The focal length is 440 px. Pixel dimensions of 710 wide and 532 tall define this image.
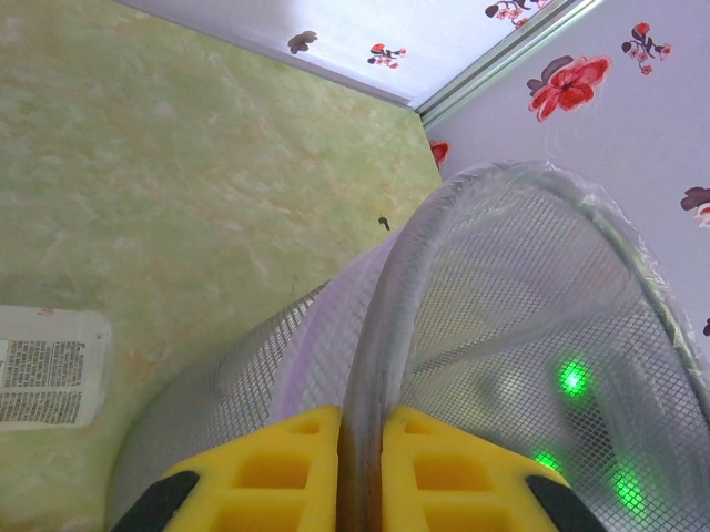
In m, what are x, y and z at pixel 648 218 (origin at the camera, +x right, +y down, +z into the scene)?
(0.402, -0.064, 0.592)

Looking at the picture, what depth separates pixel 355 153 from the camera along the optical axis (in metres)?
0.599

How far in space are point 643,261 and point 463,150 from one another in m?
0.605

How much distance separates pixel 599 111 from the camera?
0.628 m

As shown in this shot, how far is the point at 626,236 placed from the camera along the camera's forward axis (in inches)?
8.37

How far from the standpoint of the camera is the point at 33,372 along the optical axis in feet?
0.738

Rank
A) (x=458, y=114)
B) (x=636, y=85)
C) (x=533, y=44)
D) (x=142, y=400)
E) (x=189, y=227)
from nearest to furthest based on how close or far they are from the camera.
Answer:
(x=142, y=400) → (x=189, y=227) → (x=636, y=85) → (x=533, y=44) → (x=458, y=114)

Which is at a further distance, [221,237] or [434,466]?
[221,237]

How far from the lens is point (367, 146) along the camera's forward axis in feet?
2.046

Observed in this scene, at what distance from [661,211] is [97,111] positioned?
67.0cm

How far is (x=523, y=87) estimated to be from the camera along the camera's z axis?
2.306ft

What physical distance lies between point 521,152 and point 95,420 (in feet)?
2.223

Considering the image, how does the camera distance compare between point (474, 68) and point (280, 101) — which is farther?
point (474, 68)

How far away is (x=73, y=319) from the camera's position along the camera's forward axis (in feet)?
0.827

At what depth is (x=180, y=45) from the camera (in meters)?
0.458

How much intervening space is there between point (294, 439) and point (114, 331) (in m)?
0.293

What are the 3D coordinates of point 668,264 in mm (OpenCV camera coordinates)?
(419, -2, 578)

